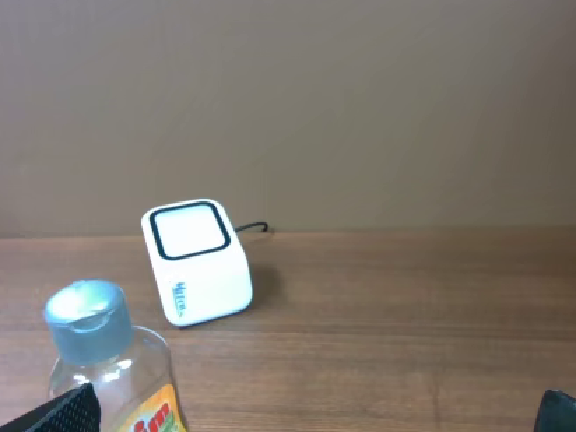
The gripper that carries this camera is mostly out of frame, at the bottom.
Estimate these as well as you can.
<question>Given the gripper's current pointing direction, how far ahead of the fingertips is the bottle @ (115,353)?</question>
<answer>3.2 in</answer>
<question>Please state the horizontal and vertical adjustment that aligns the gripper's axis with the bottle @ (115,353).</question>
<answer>3.4 in left, 1.9 in down</answer>
